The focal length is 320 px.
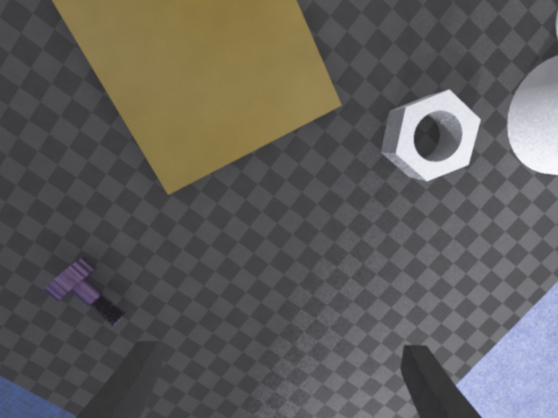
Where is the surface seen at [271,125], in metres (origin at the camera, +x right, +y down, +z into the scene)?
(-0.004, -0.043, 0.165)

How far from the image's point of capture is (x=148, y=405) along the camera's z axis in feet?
0.66

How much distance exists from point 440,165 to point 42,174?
20.8cm

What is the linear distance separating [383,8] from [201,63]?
97 mm

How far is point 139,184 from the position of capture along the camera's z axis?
0.17 m

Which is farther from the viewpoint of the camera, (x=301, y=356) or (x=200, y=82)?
(x=301, y=356)

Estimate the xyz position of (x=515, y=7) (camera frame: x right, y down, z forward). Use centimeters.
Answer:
(12.3, -10.5, 16.6)

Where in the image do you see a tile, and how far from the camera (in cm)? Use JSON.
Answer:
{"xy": [200, 69], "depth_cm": 15.7}

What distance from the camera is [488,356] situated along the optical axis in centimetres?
110.2

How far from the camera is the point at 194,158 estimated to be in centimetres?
16.6

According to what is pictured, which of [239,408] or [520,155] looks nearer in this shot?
[520,155]

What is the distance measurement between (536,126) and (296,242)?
136 mm

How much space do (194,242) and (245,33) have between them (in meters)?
0.11

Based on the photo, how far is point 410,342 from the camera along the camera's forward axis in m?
0.20

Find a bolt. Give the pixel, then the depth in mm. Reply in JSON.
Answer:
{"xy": [84, 290], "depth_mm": 168}

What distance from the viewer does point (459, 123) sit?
157 mm

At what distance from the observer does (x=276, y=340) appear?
198 millimetres

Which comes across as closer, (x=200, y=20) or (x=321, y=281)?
(x=200, y=20)

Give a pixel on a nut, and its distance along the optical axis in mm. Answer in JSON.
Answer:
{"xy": [450, 140], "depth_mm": 167}

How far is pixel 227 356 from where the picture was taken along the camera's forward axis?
198 mm
